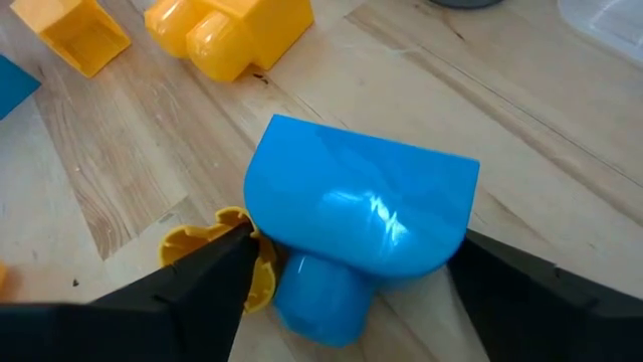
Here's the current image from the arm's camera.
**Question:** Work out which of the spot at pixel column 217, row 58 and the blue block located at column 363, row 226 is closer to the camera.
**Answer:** The blue block located at column 363, row 226

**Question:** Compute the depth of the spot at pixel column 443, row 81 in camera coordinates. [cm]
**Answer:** 13.8 cm

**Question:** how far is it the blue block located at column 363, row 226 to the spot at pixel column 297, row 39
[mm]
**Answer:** 117 mm

